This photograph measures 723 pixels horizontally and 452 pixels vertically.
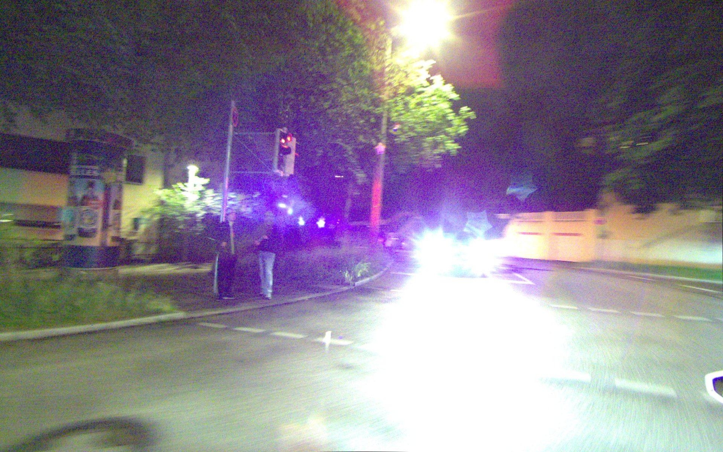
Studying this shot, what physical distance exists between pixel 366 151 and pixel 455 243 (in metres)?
8.83

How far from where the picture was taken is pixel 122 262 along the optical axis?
14.8 metres

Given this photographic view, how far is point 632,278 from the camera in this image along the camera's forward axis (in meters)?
12.8

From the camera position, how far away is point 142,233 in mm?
16442

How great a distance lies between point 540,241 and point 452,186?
10.2 m

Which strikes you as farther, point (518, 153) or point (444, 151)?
point (518, 153)

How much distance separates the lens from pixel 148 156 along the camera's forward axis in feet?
54.1

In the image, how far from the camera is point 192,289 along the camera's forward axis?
864 centimetres

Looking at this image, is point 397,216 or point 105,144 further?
point 397,216

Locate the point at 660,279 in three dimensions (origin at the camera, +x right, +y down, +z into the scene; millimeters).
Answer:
(10186, 1669, 12752)

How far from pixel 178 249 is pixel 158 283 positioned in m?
7.79

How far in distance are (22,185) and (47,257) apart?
3.56 metres

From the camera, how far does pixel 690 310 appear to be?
730cm

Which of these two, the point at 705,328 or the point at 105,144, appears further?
the point at 105,144

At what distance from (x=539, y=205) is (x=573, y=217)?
632 centimetres

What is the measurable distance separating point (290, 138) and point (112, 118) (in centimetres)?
459

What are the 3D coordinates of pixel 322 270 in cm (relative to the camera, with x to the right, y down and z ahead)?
(-118, 111, 1032)

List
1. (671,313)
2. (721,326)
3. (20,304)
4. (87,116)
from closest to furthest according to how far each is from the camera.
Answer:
(20,304) → (721,326) → (671,313) → (87,116)

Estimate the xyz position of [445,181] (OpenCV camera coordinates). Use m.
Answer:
(8.13, -4.51, 36.99)

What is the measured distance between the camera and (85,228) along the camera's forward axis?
1059cm

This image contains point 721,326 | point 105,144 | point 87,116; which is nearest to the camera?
point 721,326

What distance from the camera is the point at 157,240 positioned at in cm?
1606

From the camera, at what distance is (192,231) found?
53.3ft
